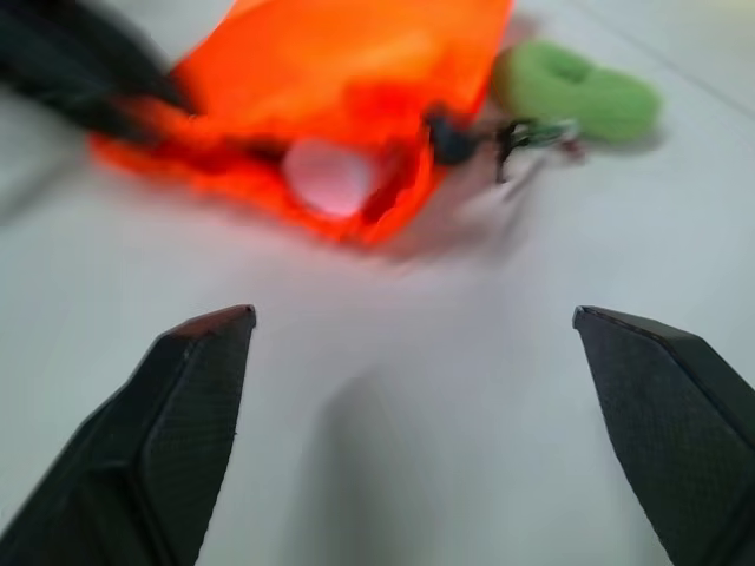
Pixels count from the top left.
| the white tube camera range (inches) | 5.9 |
| the white tube end-to-end length (inches) | 1.2 |
| the white tube breadth (inches) | 0.9 |
